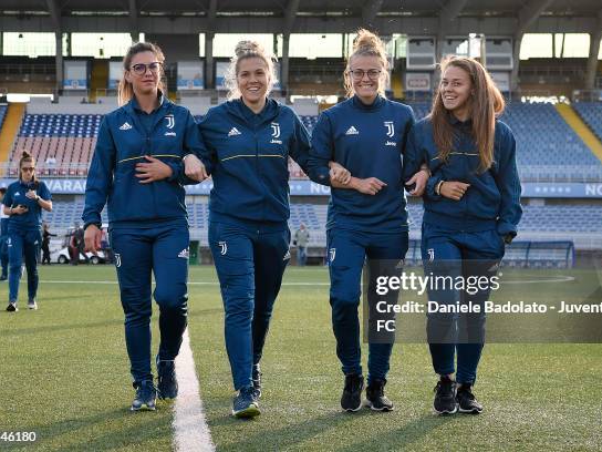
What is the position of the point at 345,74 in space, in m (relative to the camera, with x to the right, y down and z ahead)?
(0.25, -0.85, 5.45)

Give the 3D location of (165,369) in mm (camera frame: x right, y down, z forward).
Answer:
(-751, 793, 5360)

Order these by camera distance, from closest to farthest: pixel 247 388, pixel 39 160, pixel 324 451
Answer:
1. pixel 324 451
2. pixel 247 388
3. pixel 39 160

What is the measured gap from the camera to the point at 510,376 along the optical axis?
6.40 metres

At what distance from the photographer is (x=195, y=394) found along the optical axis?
5.45 m

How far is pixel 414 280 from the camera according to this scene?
5.39m

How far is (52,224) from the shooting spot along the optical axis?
37386 mm

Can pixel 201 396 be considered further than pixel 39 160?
No

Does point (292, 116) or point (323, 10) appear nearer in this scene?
point (292, 116)

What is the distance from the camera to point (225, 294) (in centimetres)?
505

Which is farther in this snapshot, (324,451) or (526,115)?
(526,115)

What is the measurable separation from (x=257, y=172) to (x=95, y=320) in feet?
18.9

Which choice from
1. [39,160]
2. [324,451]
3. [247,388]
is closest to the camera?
[324,451]

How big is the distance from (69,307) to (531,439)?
892 centimetres

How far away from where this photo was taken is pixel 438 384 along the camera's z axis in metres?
4.94

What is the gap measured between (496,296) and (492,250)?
98cm

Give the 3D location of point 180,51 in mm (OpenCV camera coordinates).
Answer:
(-5612, -8147, 45256)

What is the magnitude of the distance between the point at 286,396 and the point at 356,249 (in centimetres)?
99

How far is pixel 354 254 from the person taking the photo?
16.5 ft

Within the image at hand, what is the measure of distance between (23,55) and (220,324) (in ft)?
126

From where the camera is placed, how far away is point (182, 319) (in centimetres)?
528

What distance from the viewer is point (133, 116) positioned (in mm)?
5208

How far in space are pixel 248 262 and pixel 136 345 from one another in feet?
2.48
